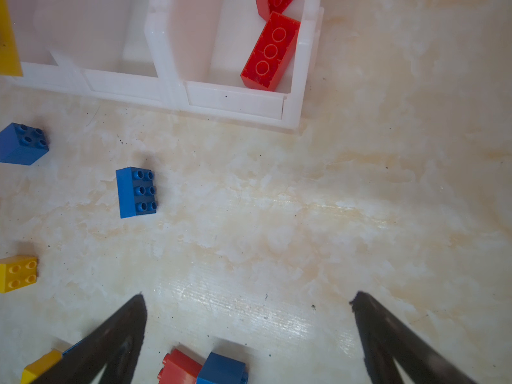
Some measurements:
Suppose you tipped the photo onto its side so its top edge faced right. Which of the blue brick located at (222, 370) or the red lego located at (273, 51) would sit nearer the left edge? The blue brick
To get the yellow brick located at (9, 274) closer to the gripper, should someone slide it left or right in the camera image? Right
